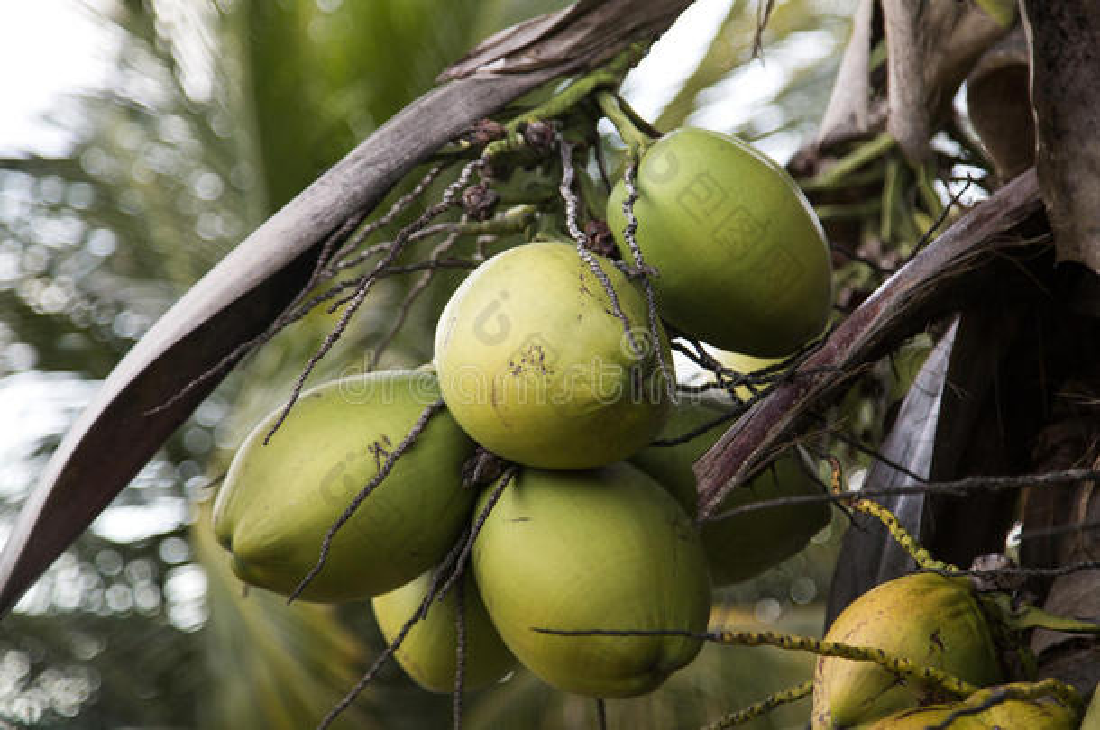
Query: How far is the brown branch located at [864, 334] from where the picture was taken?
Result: 1.39 m
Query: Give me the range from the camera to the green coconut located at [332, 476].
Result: 1.36 m
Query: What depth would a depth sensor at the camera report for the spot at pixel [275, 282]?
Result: 1.32 m
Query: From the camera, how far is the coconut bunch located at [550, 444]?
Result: 1.30 m
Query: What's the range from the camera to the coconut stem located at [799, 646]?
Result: 1.18 m
